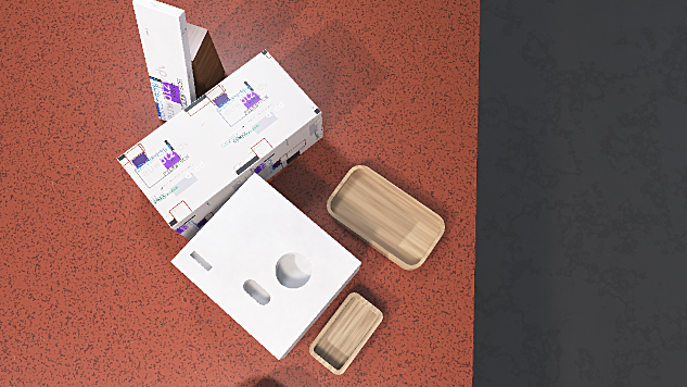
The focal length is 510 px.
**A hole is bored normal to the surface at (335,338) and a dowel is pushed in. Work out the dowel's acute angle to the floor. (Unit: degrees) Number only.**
90

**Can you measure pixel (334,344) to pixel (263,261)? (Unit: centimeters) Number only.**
15.5

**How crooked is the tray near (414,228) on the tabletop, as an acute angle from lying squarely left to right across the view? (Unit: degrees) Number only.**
35

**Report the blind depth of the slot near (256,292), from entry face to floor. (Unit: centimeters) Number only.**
1.6

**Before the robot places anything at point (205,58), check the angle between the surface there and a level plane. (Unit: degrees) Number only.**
90

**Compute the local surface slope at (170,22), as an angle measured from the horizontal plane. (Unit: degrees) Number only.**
68

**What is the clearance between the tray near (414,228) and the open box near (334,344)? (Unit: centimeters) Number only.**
6.8

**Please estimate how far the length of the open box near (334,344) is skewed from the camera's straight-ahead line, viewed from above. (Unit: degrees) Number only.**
34

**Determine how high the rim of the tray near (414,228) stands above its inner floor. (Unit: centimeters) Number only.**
1.2

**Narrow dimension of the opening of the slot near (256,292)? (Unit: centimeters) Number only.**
1.8

